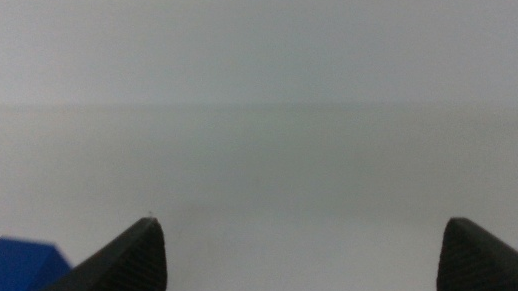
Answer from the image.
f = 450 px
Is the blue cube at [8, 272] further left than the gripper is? yes
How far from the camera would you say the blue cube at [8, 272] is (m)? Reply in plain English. It's 0.351 metres away.
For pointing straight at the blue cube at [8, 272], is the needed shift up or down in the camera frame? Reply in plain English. Shift down, then it points at the blue cube at [8, 272].
